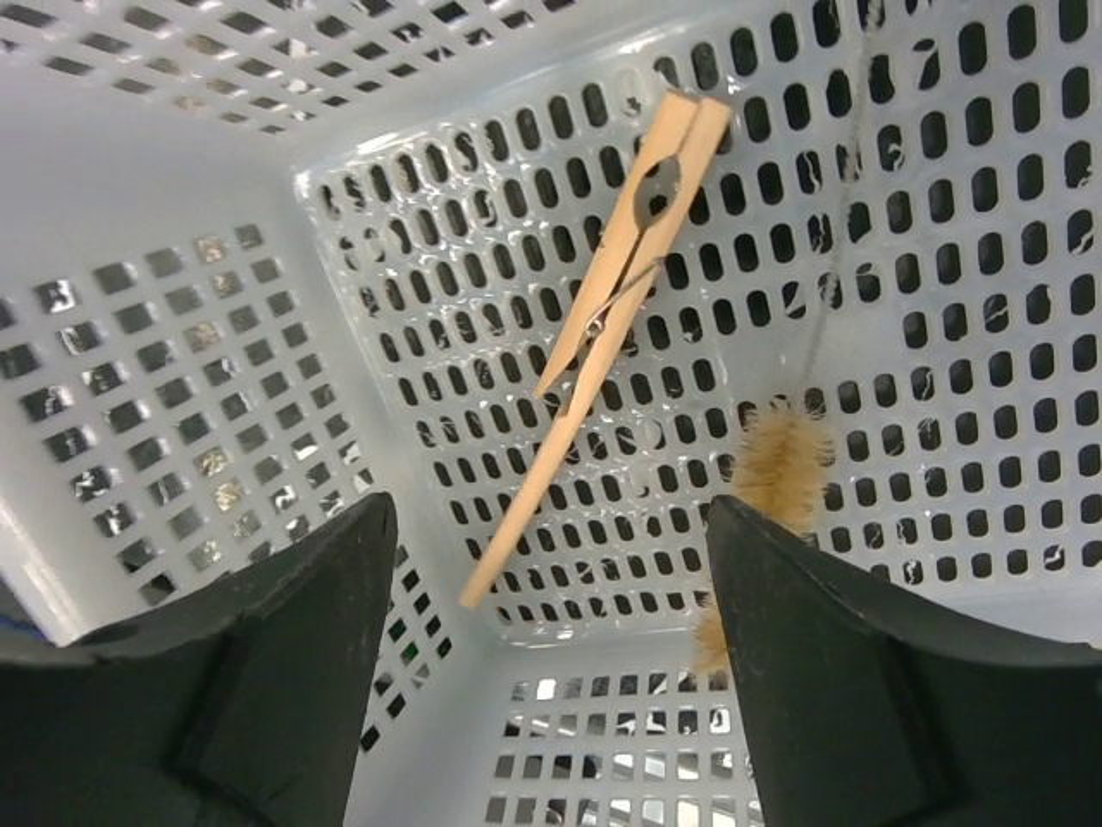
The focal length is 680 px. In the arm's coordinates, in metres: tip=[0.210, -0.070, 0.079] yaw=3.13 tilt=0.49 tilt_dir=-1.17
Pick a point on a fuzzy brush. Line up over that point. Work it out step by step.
Fuzzy brush: pixel (775, 455)
Spot straight below the gripper: (592, 408)
Gap right in the image: about 0.054 m
Gap up in the image: about -0.013 m
Image right, in the arm's axes = (cos(yaw), sin(yaw)) = (cos(3.13), sin(3.13)) = (-1.000, 0.012)
Image up, in the arm's axes = (-sin(yaw), cos(yaw)) = (-0.012, -1.000)
Move = gap right * image right + gap up * image up = 0.054 * (-1.000, 0.012) + (-0.013) * (-0.012, -1.000) = (-0.054, 0.014) m
Target = tip + move = (0.210, -0.070) + (-0.054, 0.014) = (0.156, -0.056) m
Length of the move = sqrt((-0.054)^2 + 0.014^2) = 0.056 m
Lined up already (within 0.02 m)? 0.056 >= 0.02, so no
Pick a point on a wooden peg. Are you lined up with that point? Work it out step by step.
Wooden peg: pixel (603, 328)
Spot straight below the gripper: (592, 408)
Gap right in the image: about 0.004 m
Gap up in the image: about 0.026 m
Image right, in the arm's axes = (cos(yaw), sin(yaw)) = (cos(3.13), sin(3.13)) = (-1.000, 0.012)
Image up, in the arm's axes = (-sin(yaw), cos(yaw)) = (-0.012, -1.000)
Move = gap right * image right + gap up * image up = 0.004 * (-1.000, 0.012) + 0.026 * (-0.012, -1.000) = (-0.004, -0.026) m
Target = tip + move = (0.210, -0.070) + (-0.004, -0.026) = (0.206, -0.096) m
Length of the move = sqrt((-0.004)^2 + (-0.026)^2) = 0.026 m
Lined up (within 0.02 m)? 0.026 >= 0.02, so no
